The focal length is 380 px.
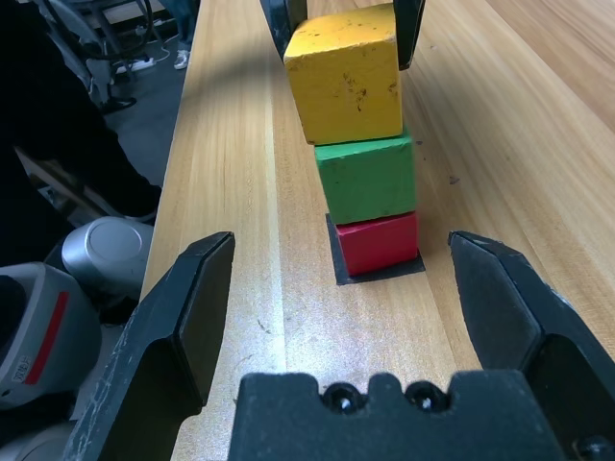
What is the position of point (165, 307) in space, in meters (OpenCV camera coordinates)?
(-0.032, 0.018, 0.087)

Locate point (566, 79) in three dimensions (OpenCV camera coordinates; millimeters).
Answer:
(197, -113, 281)

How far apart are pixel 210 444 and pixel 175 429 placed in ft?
0.352

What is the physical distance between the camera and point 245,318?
0.701 feet

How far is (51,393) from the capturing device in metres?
0.344

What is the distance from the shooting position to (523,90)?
0.929 feet

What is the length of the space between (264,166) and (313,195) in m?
0.052

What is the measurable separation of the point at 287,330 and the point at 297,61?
0.134 meters

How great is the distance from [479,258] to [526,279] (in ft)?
0.047

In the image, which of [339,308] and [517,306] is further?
[339,308]

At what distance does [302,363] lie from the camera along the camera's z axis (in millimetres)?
192

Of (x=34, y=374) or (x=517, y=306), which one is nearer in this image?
(x=517, y=306)

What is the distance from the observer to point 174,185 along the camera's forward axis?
0.297 metres

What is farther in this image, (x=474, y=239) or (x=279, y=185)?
(x=279, y=185)

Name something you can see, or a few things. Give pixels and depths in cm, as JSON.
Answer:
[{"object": "green block", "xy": [367, 179], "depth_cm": 16.4}, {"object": "red block", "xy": [380, 245], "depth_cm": 19.8}, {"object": "yellow block", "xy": [344, 73], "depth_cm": 13.9}]

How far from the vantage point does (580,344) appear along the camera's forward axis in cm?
7.1

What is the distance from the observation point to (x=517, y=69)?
0.983 feet

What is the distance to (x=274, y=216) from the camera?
256 millimetres
